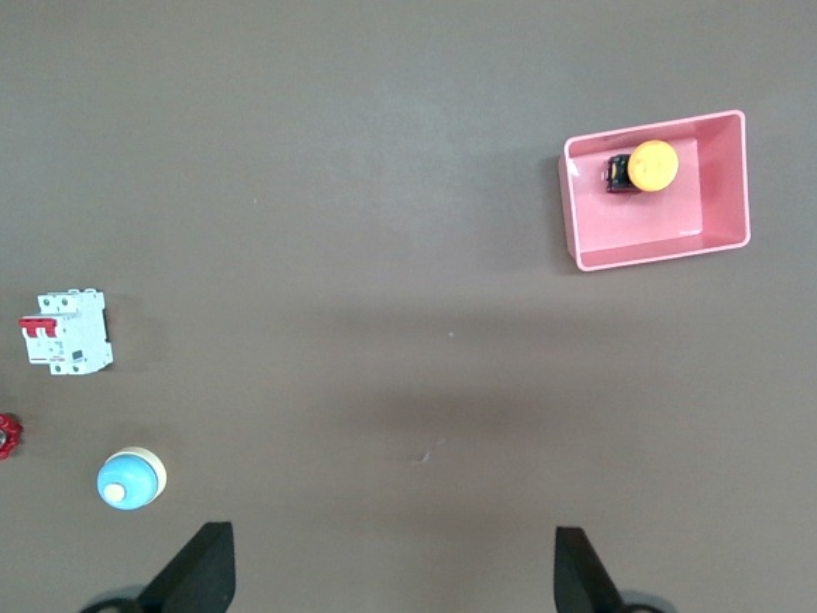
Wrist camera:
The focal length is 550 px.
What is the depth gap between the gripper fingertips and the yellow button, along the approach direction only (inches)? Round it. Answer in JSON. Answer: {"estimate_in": 11}
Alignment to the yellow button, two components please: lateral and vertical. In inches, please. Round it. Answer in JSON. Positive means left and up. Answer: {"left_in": -7, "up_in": 7}
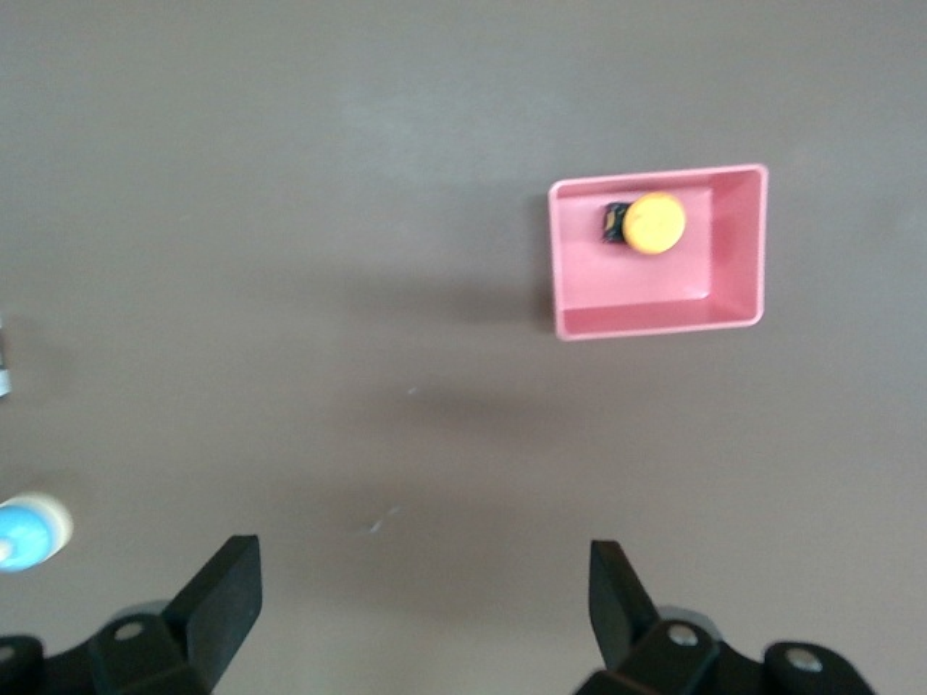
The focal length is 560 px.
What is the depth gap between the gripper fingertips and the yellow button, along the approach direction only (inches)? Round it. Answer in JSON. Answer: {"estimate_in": 9}
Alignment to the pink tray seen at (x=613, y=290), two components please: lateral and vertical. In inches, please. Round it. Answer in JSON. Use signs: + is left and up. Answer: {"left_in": -5, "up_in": 3}
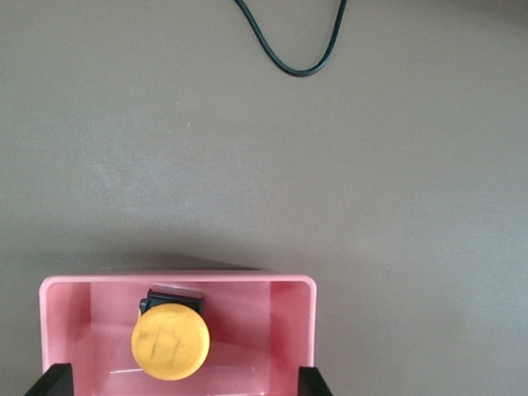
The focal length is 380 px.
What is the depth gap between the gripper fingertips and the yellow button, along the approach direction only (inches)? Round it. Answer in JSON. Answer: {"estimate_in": 1}
